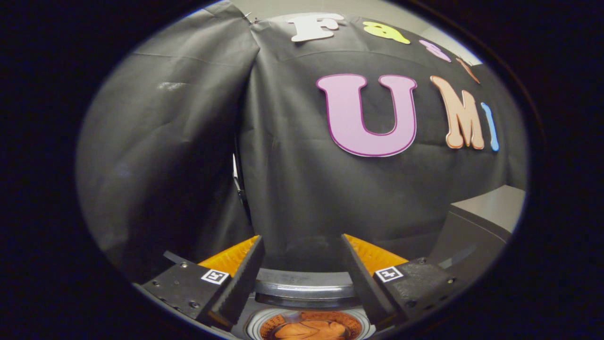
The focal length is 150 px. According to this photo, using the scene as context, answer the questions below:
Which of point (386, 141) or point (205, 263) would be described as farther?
point (386, 141)

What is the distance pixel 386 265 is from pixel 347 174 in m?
0.26

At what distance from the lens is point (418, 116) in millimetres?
268

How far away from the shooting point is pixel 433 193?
27.8 centimetres

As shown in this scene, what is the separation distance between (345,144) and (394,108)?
0.16 metres

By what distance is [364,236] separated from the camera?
0.33m

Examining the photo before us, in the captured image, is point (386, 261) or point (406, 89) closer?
point (386, 261)

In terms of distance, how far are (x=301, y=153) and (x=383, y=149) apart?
0.18m

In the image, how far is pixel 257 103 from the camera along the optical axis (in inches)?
12.50

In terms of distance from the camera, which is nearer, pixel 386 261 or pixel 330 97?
pixel 386 261

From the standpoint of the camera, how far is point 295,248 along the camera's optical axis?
35.2 cm

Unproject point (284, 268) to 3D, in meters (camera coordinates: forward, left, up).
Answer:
(0.360, 0.062, -0.298)

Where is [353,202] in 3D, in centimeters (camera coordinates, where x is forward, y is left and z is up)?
(32.9, -10.5, -6.7)

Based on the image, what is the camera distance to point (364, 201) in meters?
0.32

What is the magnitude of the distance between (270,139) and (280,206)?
176 mm

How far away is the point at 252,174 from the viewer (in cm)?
33.7

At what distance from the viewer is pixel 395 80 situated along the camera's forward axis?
0.25 meters

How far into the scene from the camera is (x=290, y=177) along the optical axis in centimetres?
34.0

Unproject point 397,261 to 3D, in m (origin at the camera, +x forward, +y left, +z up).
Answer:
(0.080, -0.066, -0.070)

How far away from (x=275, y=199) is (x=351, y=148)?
212 millimetres

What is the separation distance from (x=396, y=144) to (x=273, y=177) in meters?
0.28
